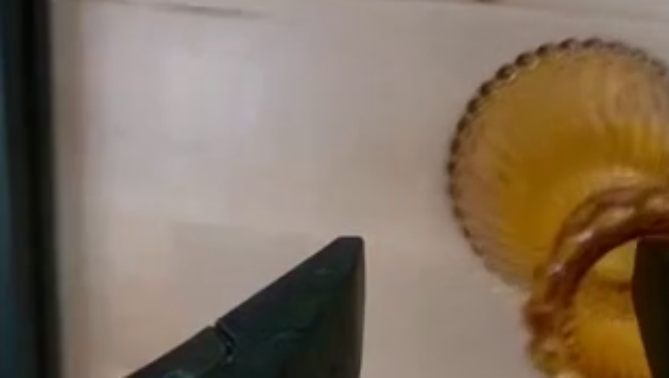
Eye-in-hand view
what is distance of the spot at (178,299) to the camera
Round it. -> 21 cm
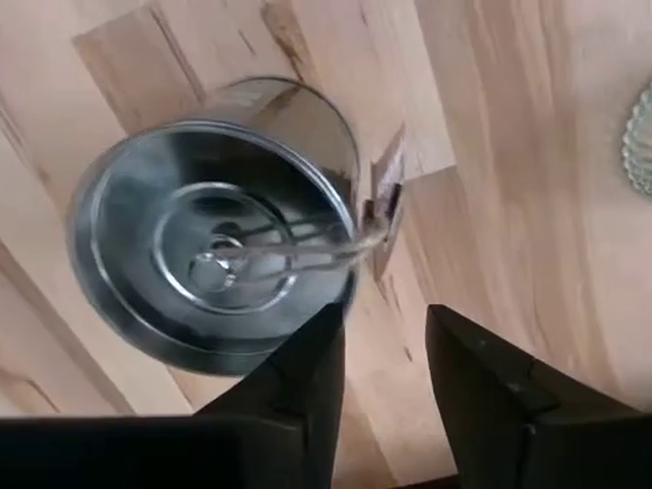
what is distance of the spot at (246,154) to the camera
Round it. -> 11 cm
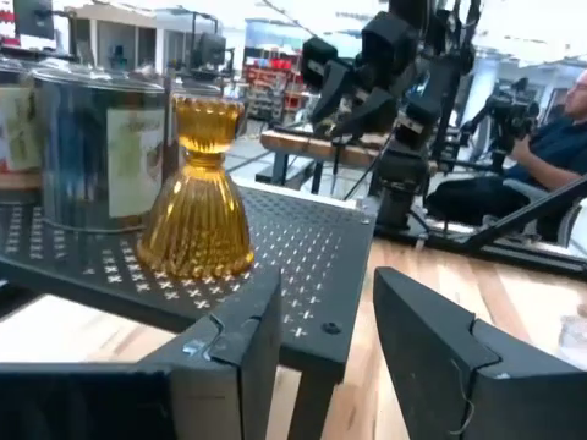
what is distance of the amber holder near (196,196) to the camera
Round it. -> 21 cm
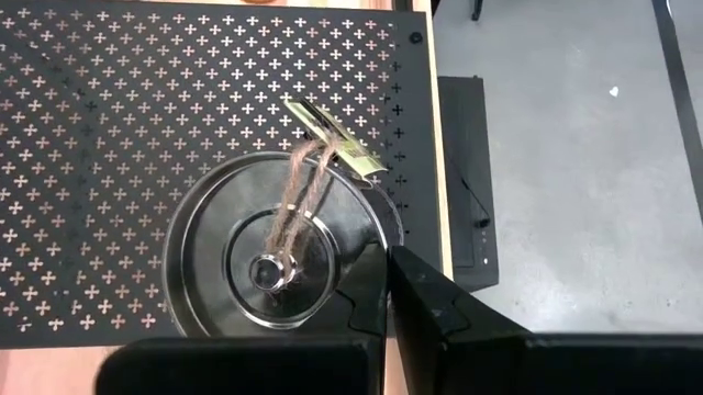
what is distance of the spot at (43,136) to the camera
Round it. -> 21 cm
